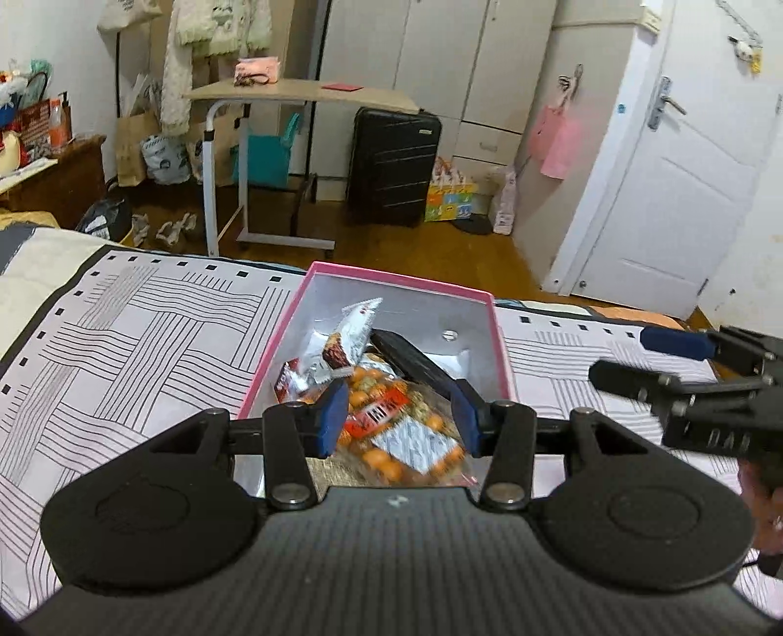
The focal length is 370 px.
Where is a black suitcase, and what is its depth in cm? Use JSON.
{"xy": [395, 147], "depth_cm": 138.8}
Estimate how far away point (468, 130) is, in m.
1.588
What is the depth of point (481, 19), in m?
1.229
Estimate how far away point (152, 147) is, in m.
1.152
